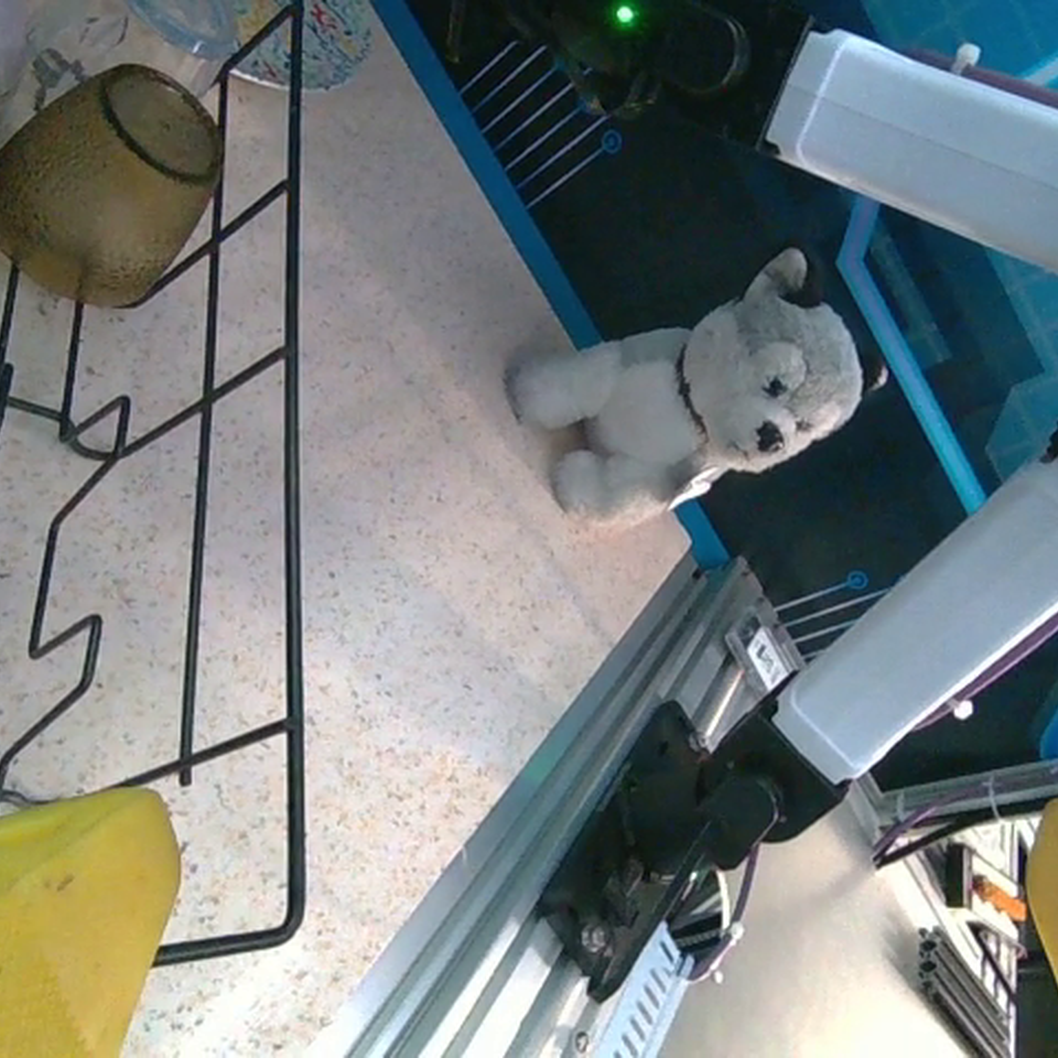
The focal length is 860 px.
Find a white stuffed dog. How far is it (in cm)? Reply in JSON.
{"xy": [677, 406], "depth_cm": 56.4}
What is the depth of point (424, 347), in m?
0.562
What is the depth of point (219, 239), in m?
0.371
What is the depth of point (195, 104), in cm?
34.2
